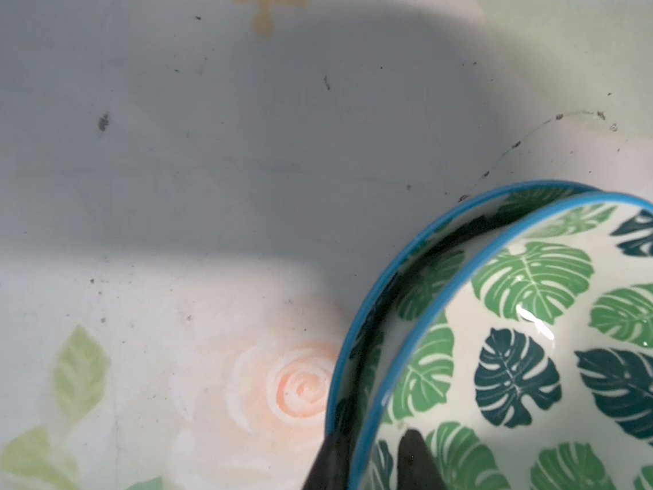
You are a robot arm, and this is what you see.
Tell me the sideways distance I'd have to cover to line up with the leaf bowl at (544, 374).
Options: 6.4 cm to the right | 6.4 cm to the left
Answer:
6.4 cm to the right
Camera distance of the leaf bowl at (544, 374)?
Options: 32.3 cm | 14.7 cm
Answer:
14.7 cm
